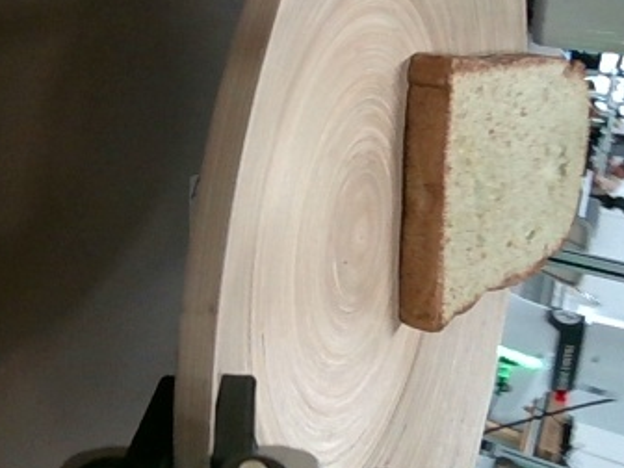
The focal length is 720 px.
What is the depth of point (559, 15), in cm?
100.4
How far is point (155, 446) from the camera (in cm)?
13.0
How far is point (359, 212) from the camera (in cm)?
26.0
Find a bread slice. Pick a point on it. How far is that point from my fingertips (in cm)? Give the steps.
Where the fingertips would meet: pixel (204, 417), depth ≈ 16.4 cm
Bread slice: pixel (496, 127), depth ≈ 30.1 cm
Ahead = object depth − fingertip depth = 30.1 − 16.4 = 13.7 cm
Right of the fingertips ≈ 11.4 cm
Down from the fingertips ≈ -7.0 cm
Distance = √(ahead² + right² + down²) = √(13.7² + 11.4² + (-7.0)²) = 19.1 cm
